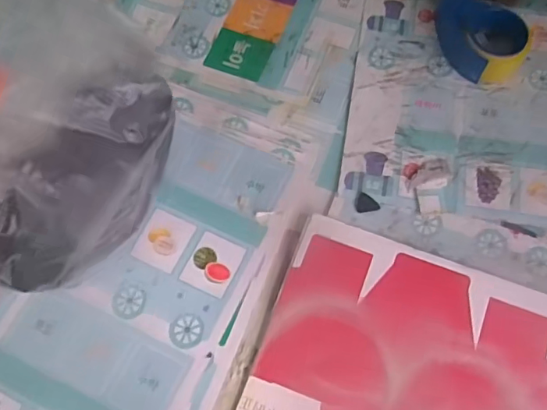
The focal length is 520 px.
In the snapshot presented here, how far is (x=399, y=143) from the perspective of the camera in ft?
2.284

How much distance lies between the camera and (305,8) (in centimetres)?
78.3

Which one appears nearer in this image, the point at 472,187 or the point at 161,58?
the point at 472,187

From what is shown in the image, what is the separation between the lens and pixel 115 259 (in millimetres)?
666

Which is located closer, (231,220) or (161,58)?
(231,220)

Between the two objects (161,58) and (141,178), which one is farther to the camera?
(161,58)

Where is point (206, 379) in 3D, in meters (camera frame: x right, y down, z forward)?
(-0.074, 0.197, 0.607)

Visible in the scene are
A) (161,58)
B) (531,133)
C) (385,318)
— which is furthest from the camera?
(161,58)

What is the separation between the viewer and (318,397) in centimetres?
59.1

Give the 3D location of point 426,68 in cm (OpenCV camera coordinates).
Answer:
(22.5, -20.1, 74.1)

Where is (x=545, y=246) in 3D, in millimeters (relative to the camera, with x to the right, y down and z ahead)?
(344, 53, 632)

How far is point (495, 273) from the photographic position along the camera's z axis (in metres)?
0.625

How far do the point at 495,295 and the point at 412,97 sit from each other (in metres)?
0.297

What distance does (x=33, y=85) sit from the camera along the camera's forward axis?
0.557 meters

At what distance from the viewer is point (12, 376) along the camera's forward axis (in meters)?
0.636

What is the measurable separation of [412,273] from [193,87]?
0.396 meters

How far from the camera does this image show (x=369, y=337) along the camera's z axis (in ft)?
1.978

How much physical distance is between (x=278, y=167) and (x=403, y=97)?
0.212m

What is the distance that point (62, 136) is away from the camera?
0.590m

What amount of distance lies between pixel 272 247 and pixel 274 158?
12.1cm

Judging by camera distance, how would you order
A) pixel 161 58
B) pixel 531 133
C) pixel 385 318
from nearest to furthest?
1. pixel 385 318
2. pixel 531 133
3. pixel 161 58

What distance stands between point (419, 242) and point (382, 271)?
0.068 m

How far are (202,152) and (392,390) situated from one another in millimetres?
377
